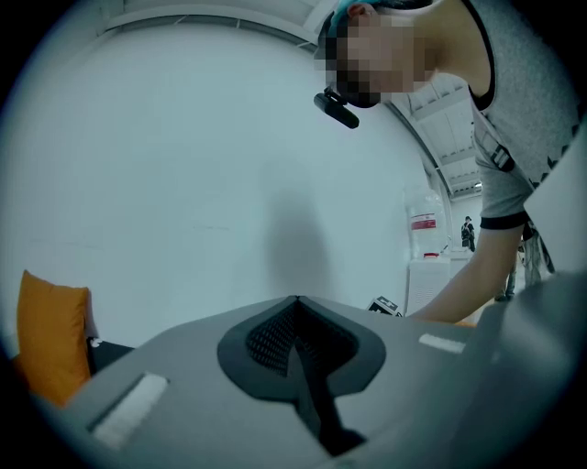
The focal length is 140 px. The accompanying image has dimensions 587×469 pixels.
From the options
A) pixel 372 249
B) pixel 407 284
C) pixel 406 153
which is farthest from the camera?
pixel 406 153

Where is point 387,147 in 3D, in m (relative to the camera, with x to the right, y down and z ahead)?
(0.732, -0.681, 0.869)

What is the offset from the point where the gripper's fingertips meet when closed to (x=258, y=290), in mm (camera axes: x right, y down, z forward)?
(-113, 114, 265)

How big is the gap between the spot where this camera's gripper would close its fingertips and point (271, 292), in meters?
0.32

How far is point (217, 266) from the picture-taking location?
1.099 ft

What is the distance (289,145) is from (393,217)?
2.398 feet

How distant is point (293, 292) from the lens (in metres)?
0.42

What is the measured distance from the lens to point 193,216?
319 millimetres

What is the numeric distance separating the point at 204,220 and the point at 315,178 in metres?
0.40

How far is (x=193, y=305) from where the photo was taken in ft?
0.96

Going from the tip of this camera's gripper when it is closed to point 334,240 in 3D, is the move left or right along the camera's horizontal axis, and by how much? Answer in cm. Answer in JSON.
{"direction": "right", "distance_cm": 14.2}

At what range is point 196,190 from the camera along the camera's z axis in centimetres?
32.6

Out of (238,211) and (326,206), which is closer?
(238,211)

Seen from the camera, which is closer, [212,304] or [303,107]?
[212,304]

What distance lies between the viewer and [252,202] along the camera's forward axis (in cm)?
39.4

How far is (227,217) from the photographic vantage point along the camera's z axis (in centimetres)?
36.0

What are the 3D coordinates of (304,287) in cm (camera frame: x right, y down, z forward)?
(3.1, 18.0, 44.1)

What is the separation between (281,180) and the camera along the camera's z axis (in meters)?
0.44

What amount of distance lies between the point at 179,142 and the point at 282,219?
40.7 centimetres

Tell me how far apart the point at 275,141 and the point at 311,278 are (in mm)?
501

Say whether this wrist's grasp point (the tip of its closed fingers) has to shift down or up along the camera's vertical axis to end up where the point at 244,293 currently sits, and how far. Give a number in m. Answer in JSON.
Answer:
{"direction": "down", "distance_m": 0.116}

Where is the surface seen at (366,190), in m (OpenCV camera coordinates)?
(0.364, -0.214, 0.643)

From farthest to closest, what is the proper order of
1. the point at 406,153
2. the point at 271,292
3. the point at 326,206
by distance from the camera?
the point at 406,153
the point at 326,206
the point at 271,292

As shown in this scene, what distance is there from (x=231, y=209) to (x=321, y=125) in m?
0.57

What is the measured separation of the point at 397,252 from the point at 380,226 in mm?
244

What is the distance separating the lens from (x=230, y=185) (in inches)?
14.55

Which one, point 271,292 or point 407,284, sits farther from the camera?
point 407,284
